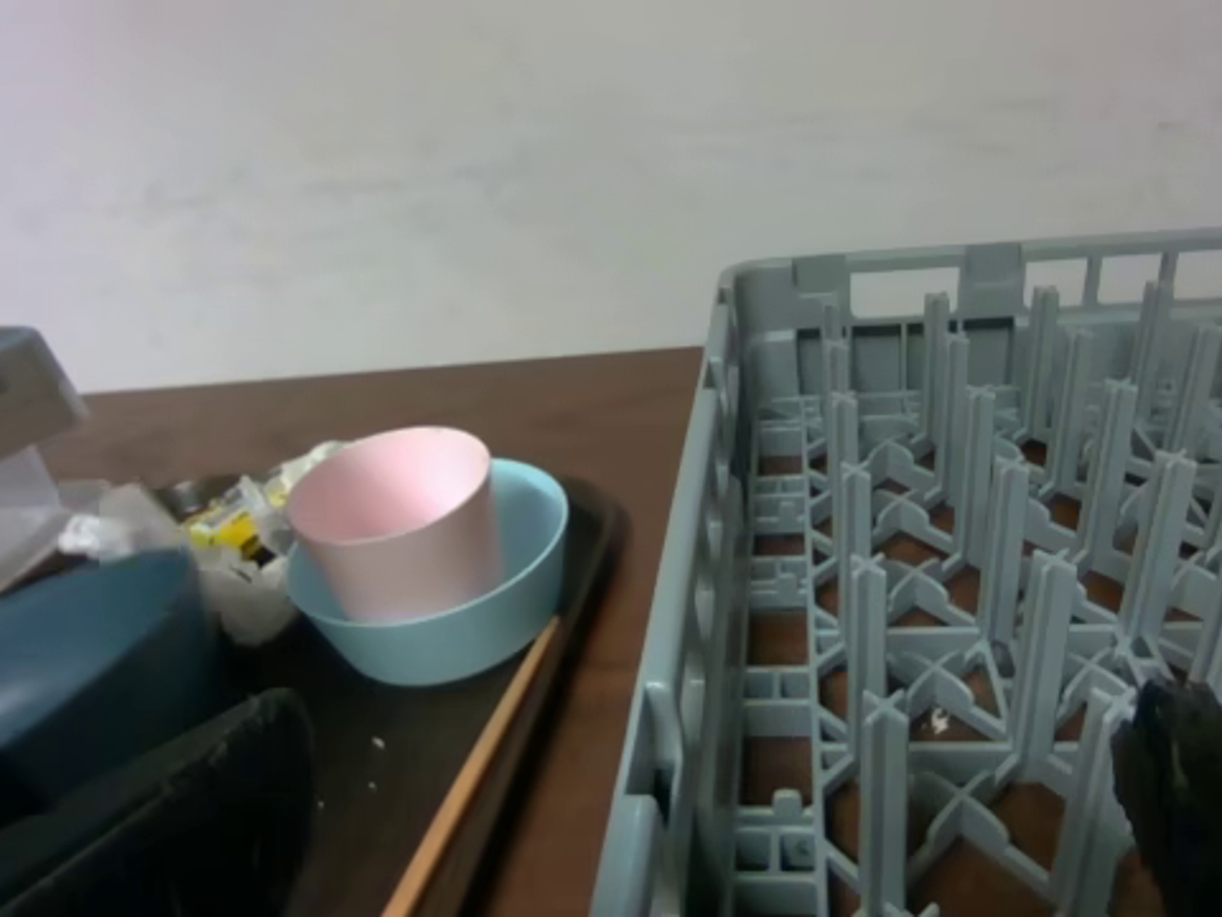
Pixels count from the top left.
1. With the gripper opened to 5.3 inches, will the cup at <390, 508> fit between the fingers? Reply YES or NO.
YES
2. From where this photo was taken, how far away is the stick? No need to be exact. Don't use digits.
Ten inches
